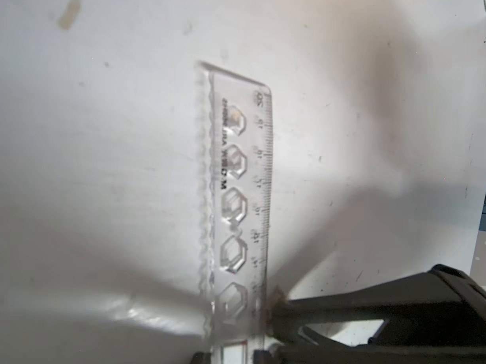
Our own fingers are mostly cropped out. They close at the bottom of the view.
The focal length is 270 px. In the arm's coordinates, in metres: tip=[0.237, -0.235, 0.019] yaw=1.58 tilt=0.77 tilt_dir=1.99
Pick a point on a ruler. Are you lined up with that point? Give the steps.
Ruler: at (236, 192)
Spot straight below the gripper: (222, 351)
Gap right in the image ≈ 0.008 m
Gap up in the image ≈ 0.056 m
Image right, in the arm's axes = (cos(yaw), sin(yaw)) = (cos(1.58), sin(1.58)) = (-0.009, 1.000)
Image up, in the arm's axes = (-sin(yaw), cos(yaw)) = (-1.000, -0.009)
Move = gap right * image right + gap up * image up = 0.008 * (-0.009, 1.000) + 0.056 * (-1.000, -0.009) = (-0.056, 0.007) m
Goal = tip + move = (0.237, -0.235) + (-0.056, 0.007) = (0.181, -0.228) m
Distance to move = sqrt((-0.056)^2 + 0.007^2) = 0.056 m
Lined up (within 0.02 m)? 0.056 >= 0.02, so no
